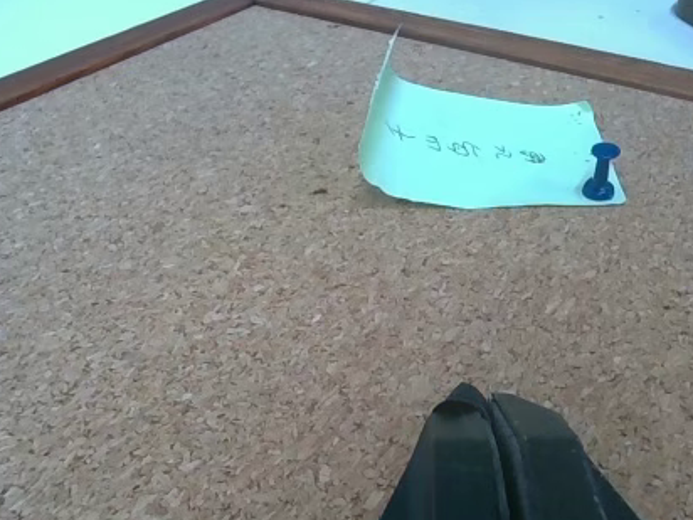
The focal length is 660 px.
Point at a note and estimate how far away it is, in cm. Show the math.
Pixel: (476, 150)
Endpoints: (369, 101), (624, 203)
Apparent size = sqrt((624 - 369)^2 + (203 - 101)^2) = 275 px
Actual size: about 8.2 cm
Depth = focal length * actual size / apparent size = 660 * 8.2 / 275 = 19.7 cm
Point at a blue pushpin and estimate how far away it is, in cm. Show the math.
Pixel: (604, 170)
Endpoints: (597, 201), (605, 141)
Apparent size = sqrt((605 - 597)^2 + (201 - 141)^2) = 61 px
Actual size: about 1.6 cm
Depth = focal length * actual size / apparent size = 660 * 1.6 / 61 = 17.3 cm
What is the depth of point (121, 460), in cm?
11.9
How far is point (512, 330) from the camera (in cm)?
14.2
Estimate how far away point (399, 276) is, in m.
0.155
